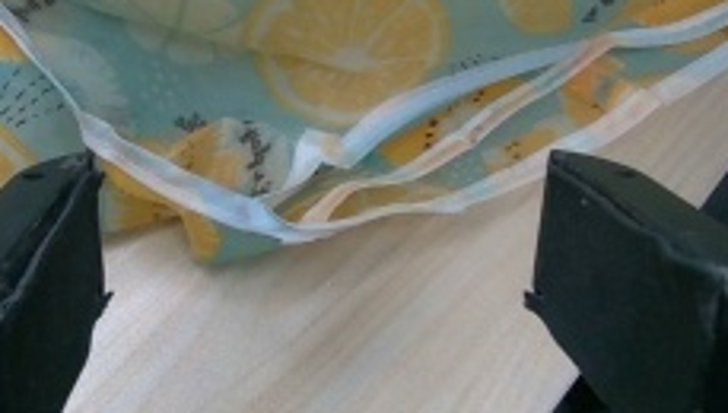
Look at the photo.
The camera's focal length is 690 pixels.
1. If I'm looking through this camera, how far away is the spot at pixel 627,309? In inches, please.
3.4 inches.
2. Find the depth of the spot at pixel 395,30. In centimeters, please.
15.8 centimeters.
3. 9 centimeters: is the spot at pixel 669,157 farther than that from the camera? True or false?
True.
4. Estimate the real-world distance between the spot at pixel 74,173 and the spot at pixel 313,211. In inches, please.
3.4 inches.
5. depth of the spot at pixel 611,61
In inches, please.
8.0 inches.
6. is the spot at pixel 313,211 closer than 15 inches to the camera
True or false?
True.
